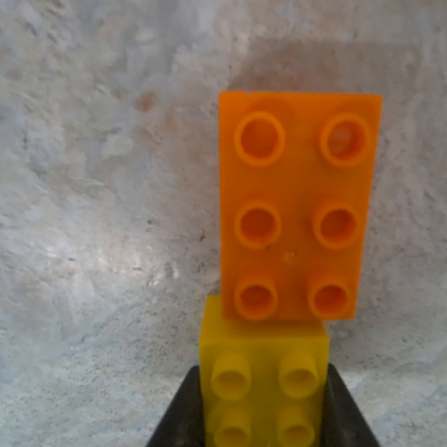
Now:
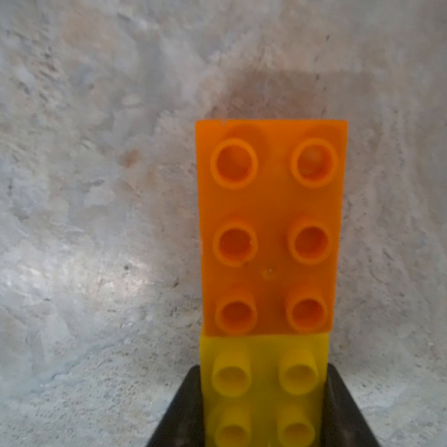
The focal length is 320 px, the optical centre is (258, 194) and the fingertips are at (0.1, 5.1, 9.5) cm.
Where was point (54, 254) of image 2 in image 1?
[75, 211]
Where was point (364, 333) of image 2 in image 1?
[404, 284]
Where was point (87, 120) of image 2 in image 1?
[99, 61]
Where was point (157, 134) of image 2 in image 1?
[174, 72]
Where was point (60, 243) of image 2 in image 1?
[80, 198]
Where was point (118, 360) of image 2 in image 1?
[146, 320]
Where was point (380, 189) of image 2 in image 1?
[420, 121]
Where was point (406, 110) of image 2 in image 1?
out of view
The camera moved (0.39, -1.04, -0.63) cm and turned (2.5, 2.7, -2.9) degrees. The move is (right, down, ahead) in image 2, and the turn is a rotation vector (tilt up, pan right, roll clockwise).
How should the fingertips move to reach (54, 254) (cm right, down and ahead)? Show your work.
Match in image 1: (75, 211)
Lens distortion: small, but non-square pixels can throw off triangulation
Estimated depth ≈ 8.9 cm
Right of the camera = (x − centre x) × depth ÷ focal length = (54 − 258) × 8.9 ÷ 320 = -5.7 cm
Down from the camera = (y − centre y) × depth ÷ focal length = (254 − 194) × 8.9 ÷ 320 = 1.7 cm
From the fingertips = (right, down, depth) − fingertips = (-5.7, 1.7, 8.9) − (0.1, 5.1, 9.5) = (-5.8, -3.4, -0.6) cm
Between the fingers? no
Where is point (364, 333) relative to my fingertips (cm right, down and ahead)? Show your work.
Match in image 1: (404, 284)
Lens distortion: small, but non-square pixels can throw off triangulation
Estimated depth ≈ 10.3 cm
Right of the camera ≈ 3.4 cm
Down from the camera ≈ 4.2 cm
From the fingertips = (right, down, depth) − fingertips = (3.4, 4.2, 10.3) − (0.1, 5.1, 9.5) = (3.3, -0.9, 0.8) cm
Between the fingers? maybe
